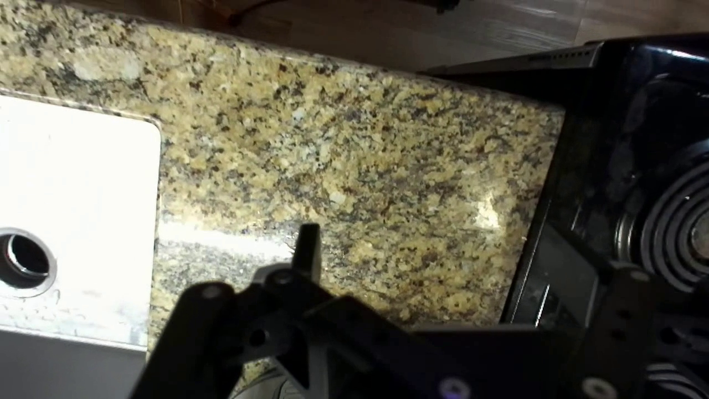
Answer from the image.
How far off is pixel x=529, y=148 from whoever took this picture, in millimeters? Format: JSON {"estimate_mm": 418}
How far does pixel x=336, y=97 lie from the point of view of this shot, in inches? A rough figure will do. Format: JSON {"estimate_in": 16}
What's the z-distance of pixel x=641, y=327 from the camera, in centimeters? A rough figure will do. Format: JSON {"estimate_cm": 9}
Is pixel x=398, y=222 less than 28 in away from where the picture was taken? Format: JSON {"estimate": true}
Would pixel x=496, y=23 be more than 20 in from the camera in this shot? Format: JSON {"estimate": true}
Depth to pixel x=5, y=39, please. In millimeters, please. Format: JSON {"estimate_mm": 374}
